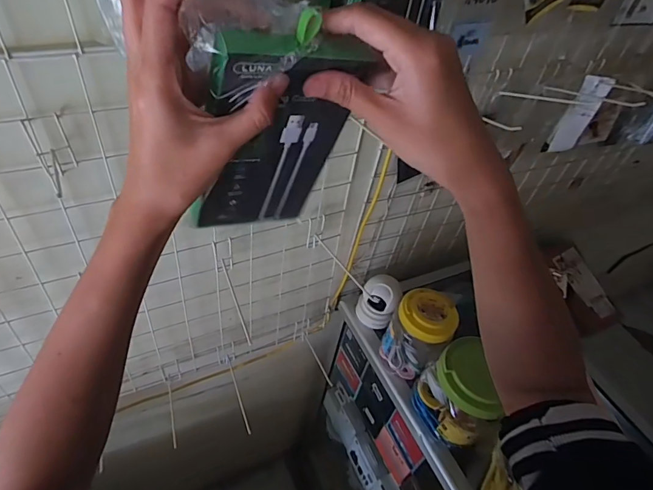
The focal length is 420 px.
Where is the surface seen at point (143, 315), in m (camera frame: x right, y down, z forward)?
(-0.302, 0.116, 0.679)

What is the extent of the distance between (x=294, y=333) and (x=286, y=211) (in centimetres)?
60.7

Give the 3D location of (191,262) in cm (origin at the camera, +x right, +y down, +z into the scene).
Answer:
(-21.7, 2.8, 66.7)

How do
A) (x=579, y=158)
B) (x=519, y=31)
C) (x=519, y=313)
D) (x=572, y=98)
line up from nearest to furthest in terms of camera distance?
(x=519, y=313)
(x=519, y=31)
(x=572, y=98)
(x=579, y=158)

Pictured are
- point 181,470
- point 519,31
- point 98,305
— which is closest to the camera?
point 98,305

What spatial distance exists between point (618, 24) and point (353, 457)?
3.300ft

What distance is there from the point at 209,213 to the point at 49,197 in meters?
0.299

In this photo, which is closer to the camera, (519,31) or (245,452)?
(519,31)

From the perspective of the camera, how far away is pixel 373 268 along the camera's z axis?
93.7 cm

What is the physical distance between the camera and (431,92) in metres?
0.223

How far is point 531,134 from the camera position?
0.809 metres

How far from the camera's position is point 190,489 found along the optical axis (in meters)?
1.493

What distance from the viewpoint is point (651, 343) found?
7.722 feet

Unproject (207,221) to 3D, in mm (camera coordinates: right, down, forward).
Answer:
(-91, -18, 319)

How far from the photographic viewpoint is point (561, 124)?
81.6 cm

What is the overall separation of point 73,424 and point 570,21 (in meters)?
0.771

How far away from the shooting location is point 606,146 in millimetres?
983

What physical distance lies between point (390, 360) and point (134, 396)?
19.77 inches

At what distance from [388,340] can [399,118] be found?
591mm

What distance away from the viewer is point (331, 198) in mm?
735

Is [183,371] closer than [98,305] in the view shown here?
No

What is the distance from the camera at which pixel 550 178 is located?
0.981m
